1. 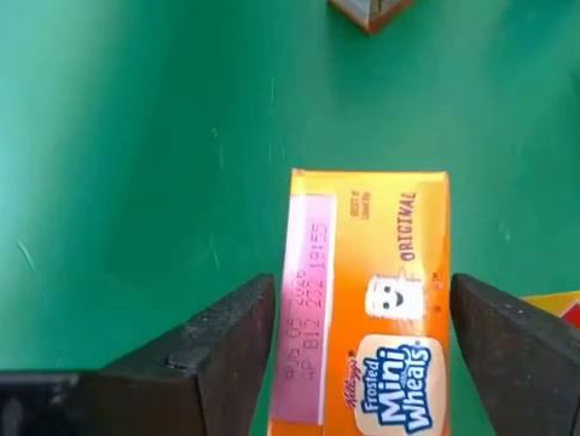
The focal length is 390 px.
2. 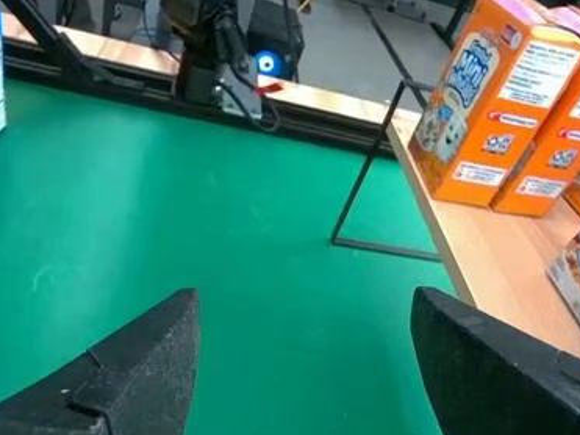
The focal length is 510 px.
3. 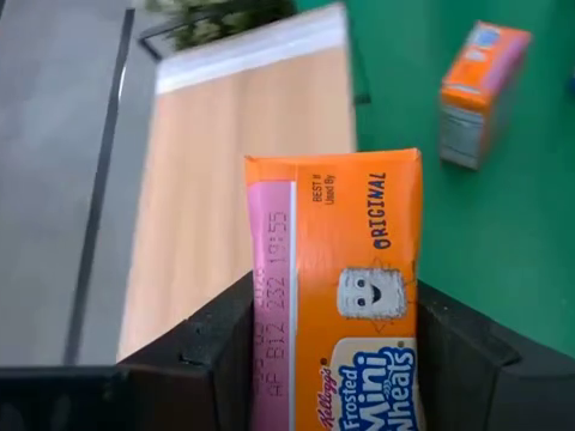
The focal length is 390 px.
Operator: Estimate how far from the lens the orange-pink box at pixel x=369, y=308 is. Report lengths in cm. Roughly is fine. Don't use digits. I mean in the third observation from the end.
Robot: Nine centimetres.
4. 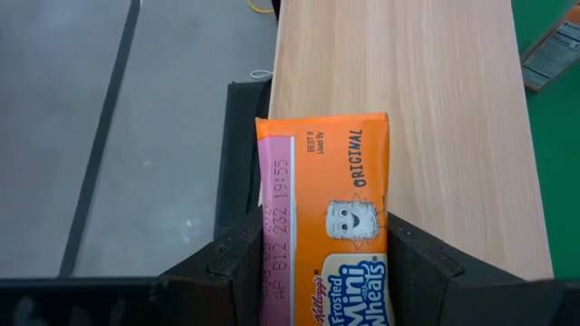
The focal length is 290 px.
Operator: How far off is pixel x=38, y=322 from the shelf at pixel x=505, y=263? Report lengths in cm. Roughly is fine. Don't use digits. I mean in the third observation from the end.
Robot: Thirty-two centimetres.
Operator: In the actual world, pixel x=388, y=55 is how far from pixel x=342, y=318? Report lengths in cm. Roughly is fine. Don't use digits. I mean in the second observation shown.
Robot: Three hundred fifty-four centimetres.
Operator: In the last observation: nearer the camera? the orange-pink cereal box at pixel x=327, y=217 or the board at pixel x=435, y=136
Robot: The orange-pink cereal box.
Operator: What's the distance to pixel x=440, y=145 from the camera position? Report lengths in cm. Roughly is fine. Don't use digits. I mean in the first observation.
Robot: Twenty-three centimetres.
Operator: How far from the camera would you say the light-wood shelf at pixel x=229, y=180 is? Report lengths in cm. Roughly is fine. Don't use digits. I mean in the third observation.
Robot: Thirty-two centimetres.
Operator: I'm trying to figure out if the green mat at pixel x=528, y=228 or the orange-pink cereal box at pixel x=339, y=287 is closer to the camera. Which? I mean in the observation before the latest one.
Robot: The orange-pink cereal box.
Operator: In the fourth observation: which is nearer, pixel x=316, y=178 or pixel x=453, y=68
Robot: Pixel x=316, y=178.
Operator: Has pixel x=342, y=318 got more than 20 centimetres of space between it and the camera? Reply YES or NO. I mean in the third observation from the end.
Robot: YES.
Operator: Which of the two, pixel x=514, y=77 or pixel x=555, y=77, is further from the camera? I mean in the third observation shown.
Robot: Pixel x=555, y=77.
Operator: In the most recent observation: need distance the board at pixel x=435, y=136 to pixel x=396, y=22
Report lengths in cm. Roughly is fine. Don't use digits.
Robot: Eleven centimetres.
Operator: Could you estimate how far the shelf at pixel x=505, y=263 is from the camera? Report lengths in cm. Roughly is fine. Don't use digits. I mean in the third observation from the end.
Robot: Thirty-two centimetres.
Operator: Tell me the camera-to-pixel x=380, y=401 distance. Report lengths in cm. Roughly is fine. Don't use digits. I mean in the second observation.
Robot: Thirty-nine centimetres.
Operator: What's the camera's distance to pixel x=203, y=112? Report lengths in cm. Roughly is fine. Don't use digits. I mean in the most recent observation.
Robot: One hundred forty-one centimetres.
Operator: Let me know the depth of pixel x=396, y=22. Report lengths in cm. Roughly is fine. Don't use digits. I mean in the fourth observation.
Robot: Twenty-six centimetres.
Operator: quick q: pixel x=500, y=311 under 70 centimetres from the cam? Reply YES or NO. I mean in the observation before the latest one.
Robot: YES.
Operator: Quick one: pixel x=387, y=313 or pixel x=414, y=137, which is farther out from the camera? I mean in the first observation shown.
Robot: Pixel x=414, y=137.
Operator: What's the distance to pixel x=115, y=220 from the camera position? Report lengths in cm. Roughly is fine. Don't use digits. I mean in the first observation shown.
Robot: Twenty-four centimetres.
